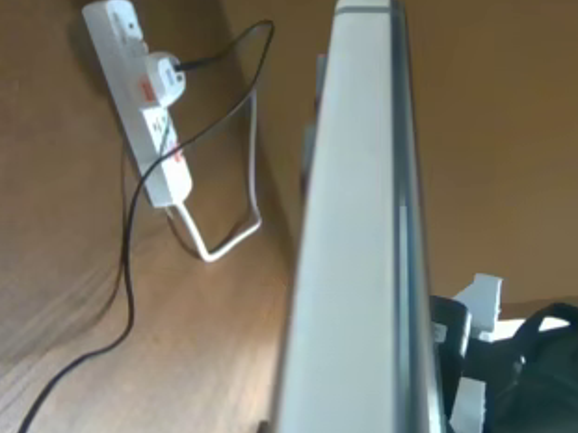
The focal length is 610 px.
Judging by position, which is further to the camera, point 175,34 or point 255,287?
point 255,287

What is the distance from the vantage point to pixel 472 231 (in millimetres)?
970

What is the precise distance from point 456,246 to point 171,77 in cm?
58.5

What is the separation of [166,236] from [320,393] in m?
0.61

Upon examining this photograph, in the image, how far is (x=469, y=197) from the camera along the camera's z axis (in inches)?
37.44

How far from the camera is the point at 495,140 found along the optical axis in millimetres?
908

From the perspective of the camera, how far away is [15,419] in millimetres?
425

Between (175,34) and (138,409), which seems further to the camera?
(175,34)

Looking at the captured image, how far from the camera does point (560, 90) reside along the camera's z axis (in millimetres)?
855

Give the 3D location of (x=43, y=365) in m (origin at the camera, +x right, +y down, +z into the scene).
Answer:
(-0.169, 0.103, 0.456)

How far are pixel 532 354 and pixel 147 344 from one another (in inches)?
15.68

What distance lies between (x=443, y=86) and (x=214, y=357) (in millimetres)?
516

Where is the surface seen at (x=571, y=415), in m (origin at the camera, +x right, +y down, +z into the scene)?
(0.130, 0.092, 0.266)

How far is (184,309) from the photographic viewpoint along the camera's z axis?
665 mm

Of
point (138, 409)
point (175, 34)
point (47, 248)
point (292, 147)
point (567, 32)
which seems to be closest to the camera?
point (47, 248)

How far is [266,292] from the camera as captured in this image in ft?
3.01

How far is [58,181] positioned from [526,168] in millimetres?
689

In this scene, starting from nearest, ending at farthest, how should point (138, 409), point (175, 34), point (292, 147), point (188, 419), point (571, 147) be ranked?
point (138, 409)
point (188, 419)
point (175, 34)
point (571, 147)
point (292, 147)

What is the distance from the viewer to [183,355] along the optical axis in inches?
25.36

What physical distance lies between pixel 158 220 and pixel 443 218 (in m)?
0.51

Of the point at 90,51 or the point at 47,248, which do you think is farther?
the point at 90,51

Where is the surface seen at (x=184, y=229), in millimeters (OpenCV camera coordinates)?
(-113, 14, 700)

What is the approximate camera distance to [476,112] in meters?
0.90
